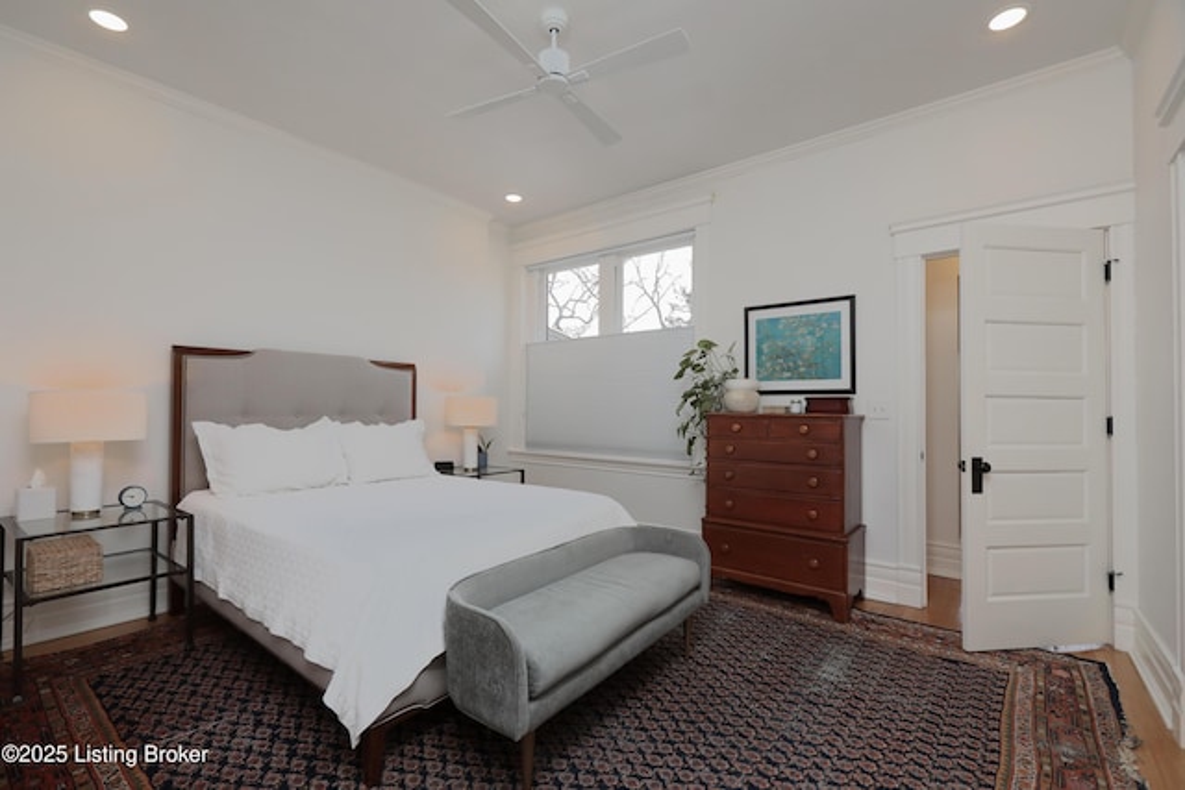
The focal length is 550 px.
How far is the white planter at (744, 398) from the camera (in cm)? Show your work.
Edges: (723, 395), (760, 395)
Real span ≈ 24.5 cm
Span in pixels = 760 − 723 = 37 px
Distance from the camera = focal length × real span / span in pixels = 550 × 24.5 / 37 = 364.2 cm
